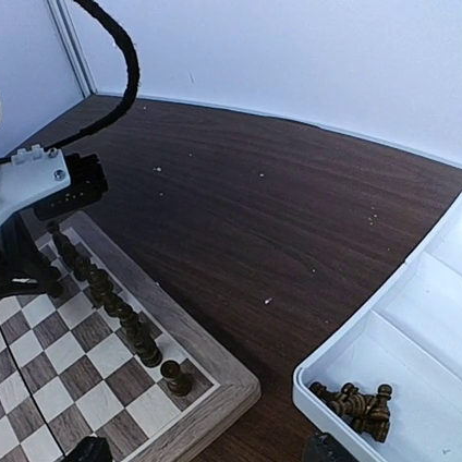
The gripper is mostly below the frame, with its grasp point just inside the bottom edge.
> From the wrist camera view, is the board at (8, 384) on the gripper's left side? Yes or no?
Yes
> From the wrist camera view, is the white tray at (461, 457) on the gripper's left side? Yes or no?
No
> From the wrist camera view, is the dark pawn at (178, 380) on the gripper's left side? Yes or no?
Yes
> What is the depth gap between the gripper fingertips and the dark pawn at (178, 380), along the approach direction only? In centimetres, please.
It's 12.0 cm.
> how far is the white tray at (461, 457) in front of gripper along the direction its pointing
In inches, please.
2.2 in from the fingertips.
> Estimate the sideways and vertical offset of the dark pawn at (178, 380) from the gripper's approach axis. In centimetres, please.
The in-plane displacement from the gripper axis to the dark pawn at (178, 380) amounts to 1.7 cm to the left and 8.1 cm down.
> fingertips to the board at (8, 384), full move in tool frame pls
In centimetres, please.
In the end effector's own frame, reaching the board at (8, 384) takes a move of 16.8 cm to the left, 12.2 cm down and 14.6 cm forward.
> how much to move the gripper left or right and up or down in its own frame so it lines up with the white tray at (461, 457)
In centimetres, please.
It's 18.2 cm to the right and 11.8 cm down.
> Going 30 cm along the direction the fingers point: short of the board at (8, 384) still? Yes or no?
No
